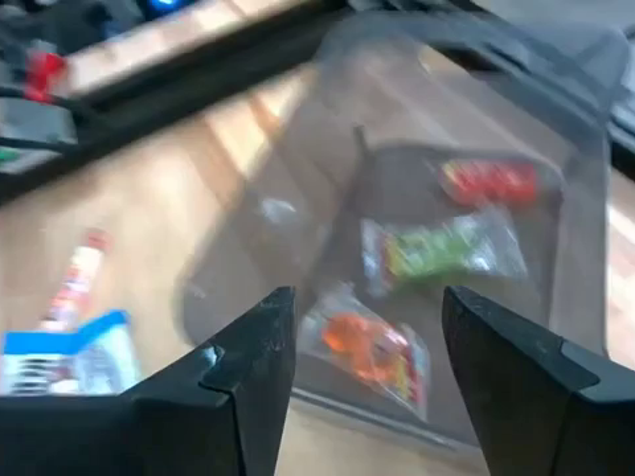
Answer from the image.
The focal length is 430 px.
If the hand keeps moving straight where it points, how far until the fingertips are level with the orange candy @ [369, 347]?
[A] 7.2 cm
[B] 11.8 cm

[A] 7.2 cm

